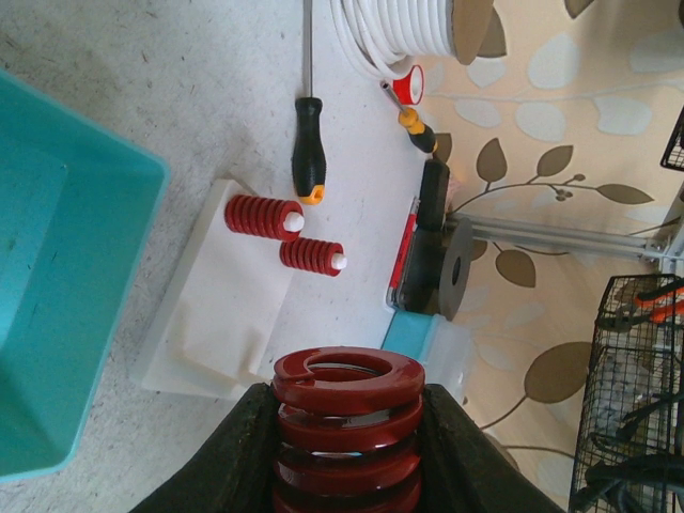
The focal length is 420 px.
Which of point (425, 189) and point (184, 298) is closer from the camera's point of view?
point (184, 298)

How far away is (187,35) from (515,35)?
44.6cm

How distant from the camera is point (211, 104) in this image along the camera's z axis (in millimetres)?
303

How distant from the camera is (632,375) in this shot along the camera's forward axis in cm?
58.9

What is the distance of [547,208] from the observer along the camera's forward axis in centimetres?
78.8

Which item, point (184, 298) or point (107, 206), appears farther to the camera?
point (184, 298)

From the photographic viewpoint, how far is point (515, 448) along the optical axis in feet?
2.27

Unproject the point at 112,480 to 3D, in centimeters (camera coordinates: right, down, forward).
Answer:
(-16.5, 15.3, 28.7)

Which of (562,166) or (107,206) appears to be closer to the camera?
(107,206)

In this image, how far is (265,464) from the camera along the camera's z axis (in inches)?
2.82

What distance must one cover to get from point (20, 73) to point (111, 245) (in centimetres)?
9.5

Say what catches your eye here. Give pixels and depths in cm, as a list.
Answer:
- white fixture plate (230, 299): 33.8 cm
- large red spring (347, 412): 7.7 cm
- black-handled screwdriver (308, 144): 38.4 cm

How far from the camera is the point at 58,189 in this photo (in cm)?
22.1

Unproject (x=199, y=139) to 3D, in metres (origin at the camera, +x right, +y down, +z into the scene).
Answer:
(-0.108, -0.088, 0.300)

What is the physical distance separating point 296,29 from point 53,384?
33.0cm

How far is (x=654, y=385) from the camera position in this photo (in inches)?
22.37

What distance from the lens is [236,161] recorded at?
335mm

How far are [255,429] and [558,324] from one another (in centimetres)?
80.1
